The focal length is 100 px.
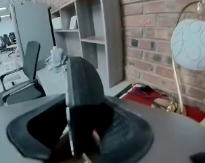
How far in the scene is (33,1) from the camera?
1.73 meters

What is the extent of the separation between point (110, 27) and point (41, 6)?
1.34 metres

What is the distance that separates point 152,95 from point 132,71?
18.7 cm

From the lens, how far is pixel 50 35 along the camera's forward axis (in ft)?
4.34

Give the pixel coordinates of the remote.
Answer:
[81, 85]

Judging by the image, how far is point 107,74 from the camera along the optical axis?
1.944ft

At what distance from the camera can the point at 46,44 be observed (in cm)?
132.7

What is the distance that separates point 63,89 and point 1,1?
476.6 cm

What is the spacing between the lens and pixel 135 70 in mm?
619

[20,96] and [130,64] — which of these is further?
[20,96]

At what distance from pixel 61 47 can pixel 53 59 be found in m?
0.59

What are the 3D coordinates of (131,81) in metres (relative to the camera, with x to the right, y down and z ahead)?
(0.186, 0.002, 0.677)

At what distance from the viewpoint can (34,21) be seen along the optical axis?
106.1 cm

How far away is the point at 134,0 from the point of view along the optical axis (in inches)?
15.56

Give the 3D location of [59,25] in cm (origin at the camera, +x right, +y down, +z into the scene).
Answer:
(-42.5, -53.9, 83.8)

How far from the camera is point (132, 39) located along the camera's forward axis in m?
0.53

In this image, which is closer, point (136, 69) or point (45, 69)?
point (136, 69)

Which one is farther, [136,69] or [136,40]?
[136,69]
